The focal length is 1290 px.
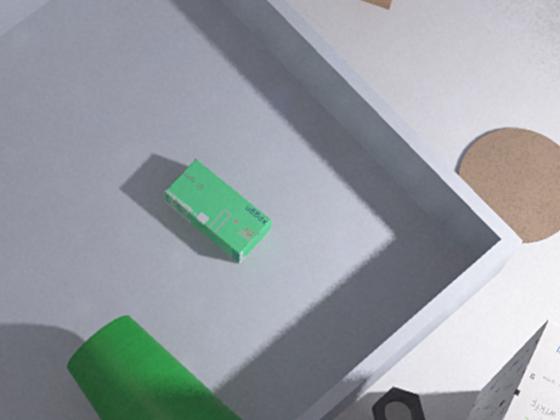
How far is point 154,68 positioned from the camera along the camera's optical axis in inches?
39.05

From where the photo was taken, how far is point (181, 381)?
0.84 meters

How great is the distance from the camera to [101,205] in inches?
37.51

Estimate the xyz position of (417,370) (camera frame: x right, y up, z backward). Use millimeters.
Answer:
(98, -115, -925)

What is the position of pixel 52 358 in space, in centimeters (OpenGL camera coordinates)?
(-16.2, -10.6, -91.3)

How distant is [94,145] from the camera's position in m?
0.97

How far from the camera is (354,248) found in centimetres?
95.0

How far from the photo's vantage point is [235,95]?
3.239 feet

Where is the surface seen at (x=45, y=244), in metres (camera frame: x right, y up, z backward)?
(-0.172, -0.025, -0.941)

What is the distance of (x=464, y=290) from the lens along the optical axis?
868 millimetres

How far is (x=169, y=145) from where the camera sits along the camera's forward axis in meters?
0.97

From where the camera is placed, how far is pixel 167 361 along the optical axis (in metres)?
0.85
